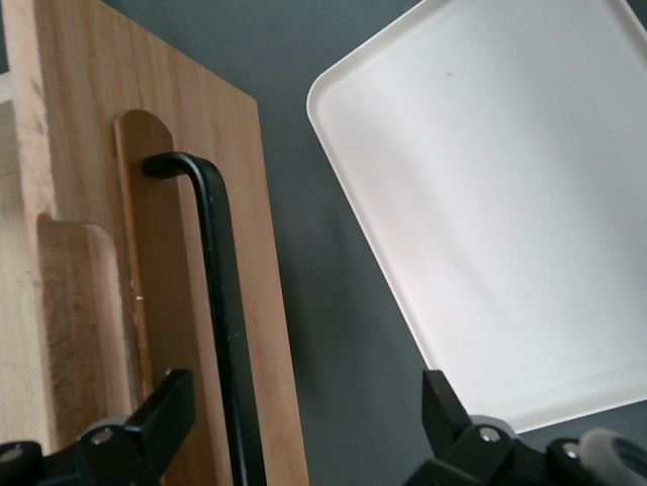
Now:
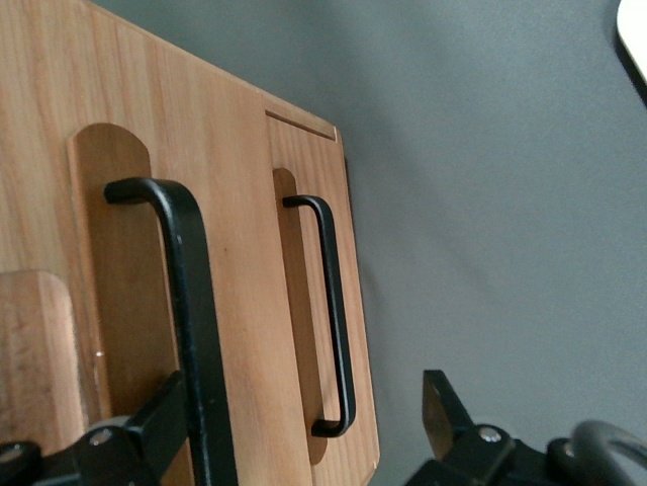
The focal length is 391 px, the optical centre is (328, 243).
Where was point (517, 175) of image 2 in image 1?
hidden
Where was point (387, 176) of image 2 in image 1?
hidden
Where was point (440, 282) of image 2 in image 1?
hidden
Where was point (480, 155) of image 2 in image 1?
hidden
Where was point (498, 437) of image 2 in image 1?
on the gripper
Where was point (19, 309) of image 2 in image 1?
moved
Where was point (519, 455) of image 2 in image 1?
on the gripper
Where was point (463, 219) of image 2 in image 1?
hidden
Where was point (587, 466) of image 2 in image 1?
on the gripper
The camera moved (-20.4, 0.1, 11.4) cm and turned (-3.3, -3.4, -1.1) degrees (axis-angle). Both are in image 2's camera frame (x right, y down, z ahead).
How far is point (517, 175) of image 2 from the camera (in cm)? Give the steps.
Same point in image 1: hidden, so can't triangulate
Depth: about 32.3 cm
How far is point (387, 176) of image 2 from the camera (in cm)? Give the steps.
Same point in image 1: hidden, so can't triangulate
Depth: about 37.0 cm
